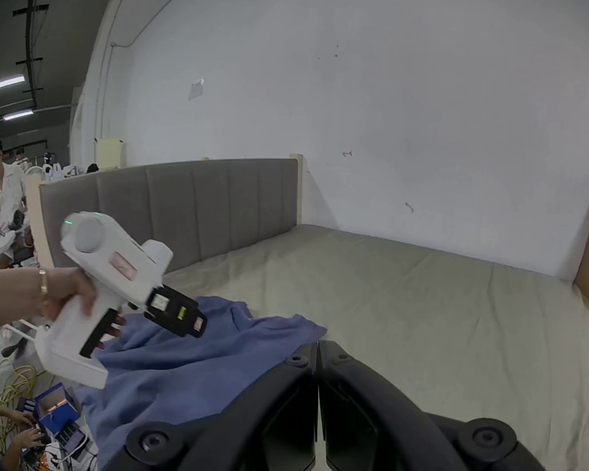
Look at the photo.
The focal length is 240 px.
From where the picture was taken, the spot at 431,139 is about 0.841 meters away.
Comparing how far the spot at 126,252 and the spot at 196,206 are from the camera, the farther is the spot at 196,206.
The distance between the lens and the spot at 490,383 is 0.261 meters.
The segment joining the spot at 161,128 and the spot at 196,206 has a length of 2.017 meters.
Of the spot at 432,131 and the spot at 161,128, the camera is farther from the spot at 161,128.
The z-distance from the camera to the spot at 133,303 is 0.243 meters.
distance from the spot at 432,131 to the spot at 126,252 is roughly 1.089 meters
